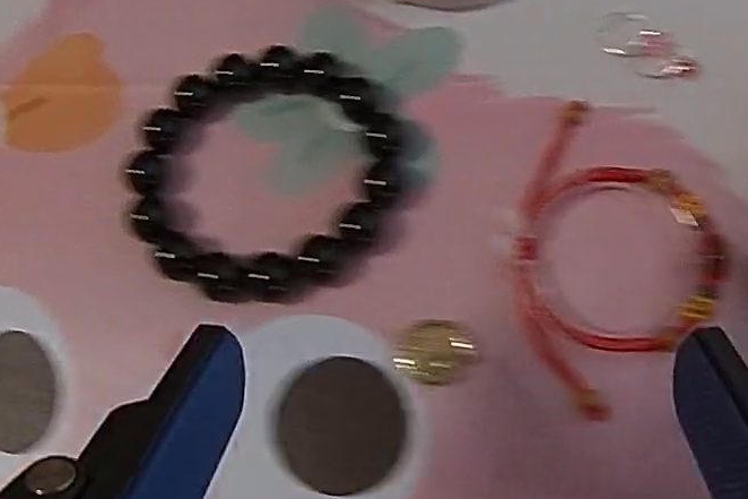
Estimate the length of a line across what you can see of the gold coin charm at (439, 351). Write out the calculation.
True size: about 2.5 cm
Opposite edges: (394, 363), (476, 342)
Apparent size = sqrt((476 - 394)^2 + (363 - 342)^2) = 85 px
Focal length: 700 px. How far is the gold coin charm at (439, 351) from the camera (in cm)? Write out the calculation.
Distance = focal length * true size / apparent size = 700 * 2.5 / 85 = 20.6 cm
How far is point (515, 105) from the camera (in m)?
0.233
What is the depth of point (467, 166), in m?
0.224
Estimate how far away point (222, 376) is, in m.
0.103
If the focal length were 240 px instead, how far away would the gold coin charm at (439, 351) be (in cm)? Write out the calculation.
Distance = focal length * true size / apparent size = 240 * 2.5 / 85 = 7.1 cm
